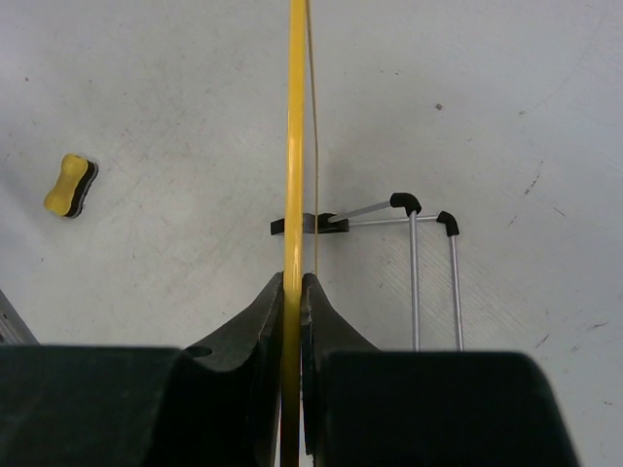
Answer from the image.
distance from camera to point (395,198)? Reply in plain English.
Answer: Point (395,198) sits 268 millimetres from the camera.
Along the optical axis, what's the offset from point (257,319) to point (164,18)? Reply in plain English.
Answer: Relative to point (257,319), point (164,18) is further back by 364 millimetres.
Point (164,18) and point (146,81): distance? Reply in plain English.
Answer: The straight-line distance between point (164,18) and point (146,81) is 82 millimetres.
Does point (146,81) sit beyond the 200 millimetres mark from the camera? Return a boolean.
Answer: True
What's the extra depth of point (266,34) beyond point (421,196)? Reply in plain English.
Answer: Point (266,34) is more remote from the camera than point (421,196) by 66 millimetres.
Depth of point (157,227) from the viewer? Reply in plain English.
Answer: Point (157,227) is at a depth of 423 millimetres.
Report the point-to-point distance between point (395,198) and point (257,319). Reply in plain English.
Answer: The estimated distance from point (257,319) to point (395,198) is 191 millimetres.
